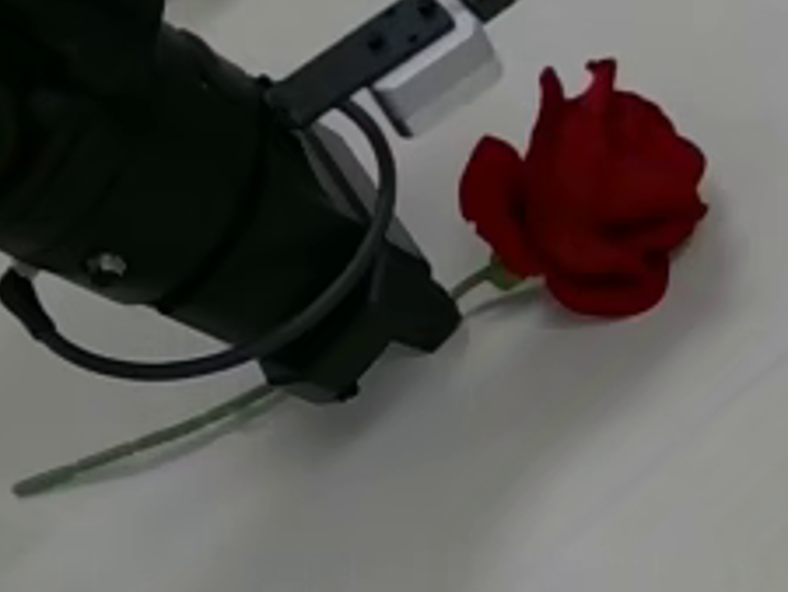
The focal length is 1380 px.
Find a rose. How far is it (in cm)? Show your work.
Location: (604, 201)
Opposite edges: (518, 278), (664, 117)
Size in pixels = √((664 - 518)² + (278 - 117)²) = 217 px
Actual size ≈ 7.9 cm
Depth = focal length · actual size / size in pixels = 1380 · 7.9 / 217 = 50.2 cm
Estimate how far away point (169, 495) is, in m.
0.547
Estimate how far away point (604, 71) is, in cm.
50.0
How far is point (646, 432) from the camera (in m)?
0.471
